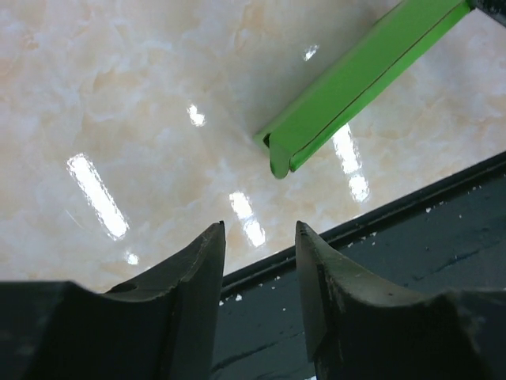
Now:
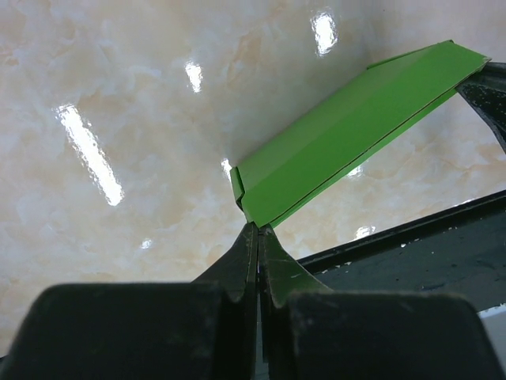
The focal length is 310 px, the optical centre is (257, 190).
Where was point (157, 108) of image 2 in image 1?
[170, 81]
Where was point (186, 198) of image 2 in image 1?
[202, 172]
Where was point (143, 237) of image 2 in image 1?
[161, 217]
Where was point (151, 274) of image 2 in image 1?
hidden
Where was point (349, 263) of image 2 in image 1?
[374, 233]
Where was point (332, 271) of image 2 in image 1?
[358, 245]
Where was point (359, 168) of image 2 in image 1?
[372, 129]
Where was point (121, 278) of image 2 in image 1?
[140, 265]
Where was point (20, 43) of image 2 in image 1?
[40, 26]
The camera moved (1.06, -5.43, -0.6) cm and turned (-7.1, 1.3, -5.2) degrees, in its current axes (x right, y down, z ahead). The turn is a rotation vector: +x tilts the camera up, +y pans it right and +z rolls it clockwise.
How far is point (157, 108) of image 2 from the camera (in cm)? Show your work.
In image 1: (170, 81)
Lens distortion: small
With the camera's turn undone = (170, 81) rotated by (7.1, -1.3, 5.2) degrees = (170, 26)
Disparity in y = 26 - 108 = -82 px
Pixels from centre = 26 - 190 = -164 px
Depth = (focal length * move down - pixels from centre * move ahead) / disparity = (310 * (-5.43) - (-164) * (-0.6)) / (-82) = (-1683.3 - 98.4) / (-82) = -1781.7 / (-82) = 21.7 cm
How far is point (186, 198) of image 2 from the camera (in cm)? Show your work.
In image 1: (202, 172)
Lens distortion: small
With the camera's turn undone = (202, 172) rotated by (7.1, -1.3, 5.2) degrees = (197, 127)
Disparity in y = 127 - 198 = -71 px
Pixels from centre = 127 - 190 = -63 px
Depth = (focal length * move down - pixels from centre * move ahead) / disparity = (310 * (-5.43) - (-63) * (-0.6)) / (-71) = (-1683.3 - 37.8) / (-71) = -1721.1 / (-71) = 24.2 cm
